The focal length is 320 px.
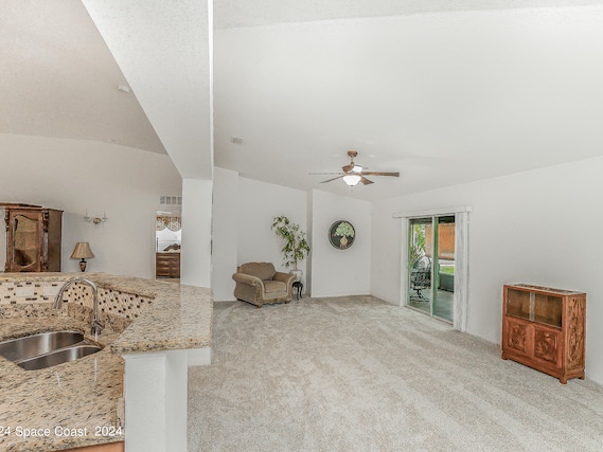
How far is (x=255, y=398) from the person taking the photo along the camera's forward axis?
2.81m

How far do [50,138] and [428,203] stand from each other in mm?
6731

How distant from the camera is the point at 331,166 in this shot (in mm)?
5147

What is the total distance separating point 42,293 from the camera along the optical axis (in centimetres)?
223

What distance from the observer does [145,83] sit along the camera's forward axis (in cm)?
156

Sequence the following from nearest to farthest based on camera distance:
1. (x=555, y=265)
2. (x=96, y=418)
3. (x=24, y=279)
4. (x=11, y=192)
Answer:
(x=96, y=418), (x=24, y=279), (x=555, y=265), (x=11, y=192)

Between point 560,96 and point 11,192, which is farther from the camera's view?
point 11,192

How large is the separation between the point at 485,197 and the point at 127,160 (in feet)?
20.2

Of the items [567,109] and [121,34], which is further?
[567,109]

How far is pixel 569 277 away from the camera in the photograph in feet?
11.2

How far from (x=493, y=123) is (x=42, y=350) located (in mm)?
3731

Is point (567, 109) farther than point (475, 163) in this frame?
No

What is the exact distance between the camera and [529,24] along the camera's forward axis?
67.2 inches

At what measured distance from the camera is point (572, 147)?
3.09 m

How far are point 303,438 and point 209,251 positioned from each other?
237 centimetres

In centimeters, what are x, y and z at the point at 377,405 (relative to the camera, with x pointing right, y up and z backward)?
(64, -151, -268)

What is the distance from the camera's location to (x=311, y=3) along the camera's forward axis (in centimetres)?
174

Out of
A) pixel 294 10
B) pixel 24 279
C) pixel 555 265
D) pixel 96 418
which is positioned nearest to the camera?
pixel 96 418

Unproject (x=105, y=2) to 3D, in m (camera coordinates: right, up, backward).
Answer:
(-0.61, 0.70, -1.03)

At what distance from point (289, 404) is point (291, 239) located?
487 centimetres

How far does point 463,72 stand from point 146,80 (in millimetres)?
2010

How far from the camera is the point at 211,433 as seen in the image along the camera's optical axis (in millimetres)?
2331

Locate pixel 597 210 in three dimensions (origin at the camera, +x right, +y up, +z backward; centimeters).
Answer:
(299, 16, -316)
